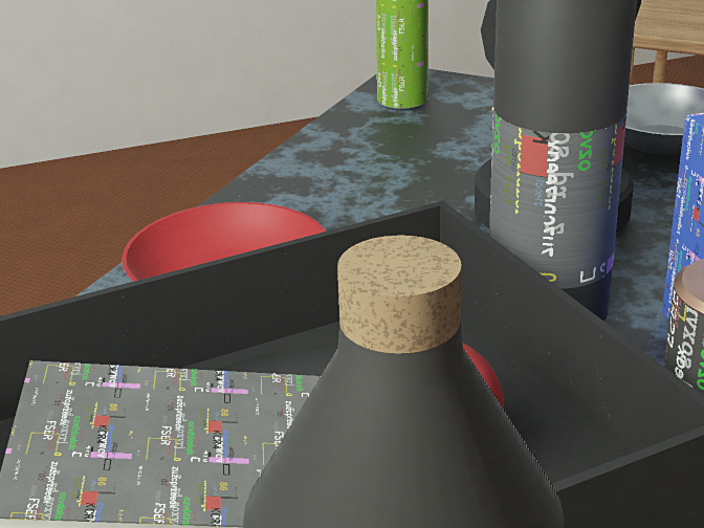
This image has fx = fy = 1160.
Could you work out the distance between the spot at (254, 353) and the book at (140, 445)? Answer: around 8.1 in
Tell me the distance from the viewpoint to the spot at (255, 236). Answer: around 36.7 in
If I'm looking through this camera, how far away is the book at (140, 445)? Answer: around 23.8 in
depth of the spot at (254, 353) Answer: around 31.6 in
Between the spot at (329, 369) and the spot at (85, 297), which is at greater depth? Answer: the spot at (85, 297)
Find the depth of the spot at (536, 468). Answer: around 12.3 in
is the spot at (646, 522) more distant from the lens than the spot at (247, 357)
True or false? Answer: false
